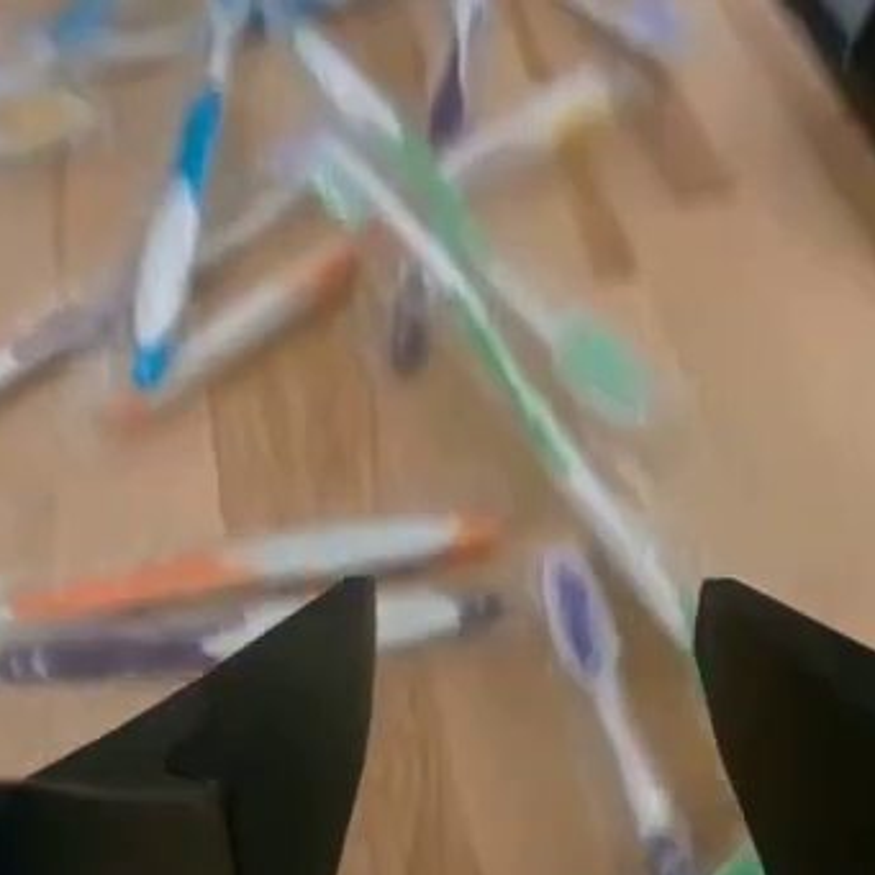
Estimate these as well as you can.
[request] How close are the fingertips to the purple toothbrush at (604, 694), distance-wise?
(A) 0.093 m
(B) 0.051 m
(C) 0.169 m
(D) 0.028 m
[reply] (A) 0.093 m
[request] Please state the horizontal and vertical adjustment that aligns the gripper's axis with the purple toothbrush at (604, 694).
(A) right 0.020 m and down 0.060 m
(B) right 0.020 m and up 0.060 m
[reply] (A) right 0.020 m and down 0.060 m
